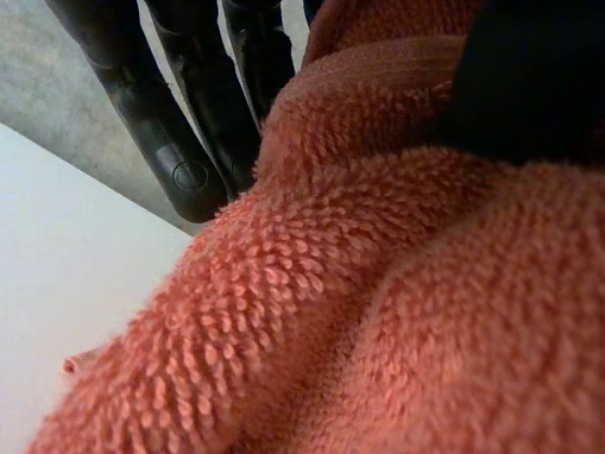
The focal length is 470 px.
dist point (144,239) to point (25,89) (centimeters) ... 18.8
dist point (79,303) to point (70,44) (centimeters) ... 24.9
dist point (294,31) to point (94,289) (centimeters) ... 28.4
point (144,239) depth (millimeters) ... 424
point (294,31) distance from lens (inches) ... 17.0
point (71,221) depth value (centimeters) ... 40.0
